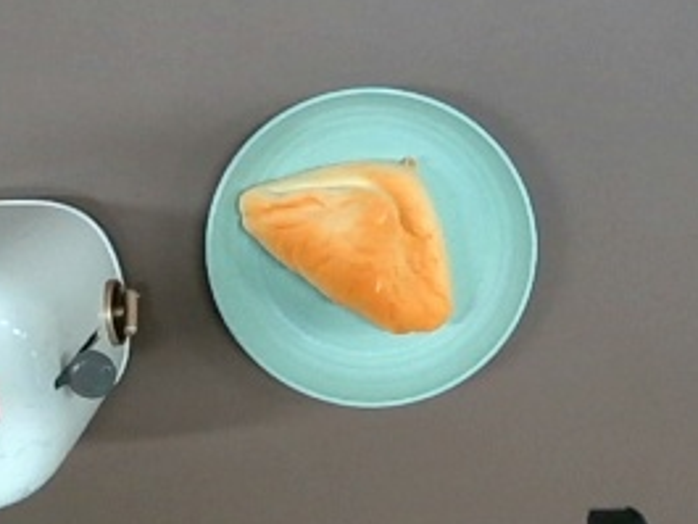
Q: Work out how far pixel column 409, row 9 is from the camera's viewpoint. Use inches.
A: It's roughly 23.6 inches from the lens.
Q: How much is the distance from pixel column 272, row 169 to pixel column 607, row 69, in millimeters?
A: They're about 213 millimeters apart.
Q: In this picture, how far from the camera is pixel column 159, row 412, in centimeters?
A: About 67.4 centimeters.
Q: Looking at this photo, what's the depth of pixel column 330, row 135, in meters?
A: The depth is 0.615 meters.
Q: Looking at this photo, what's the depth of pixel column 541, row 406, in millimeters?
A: 669 millimeters.
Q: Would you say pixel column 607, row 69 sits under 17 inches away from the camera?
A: No.
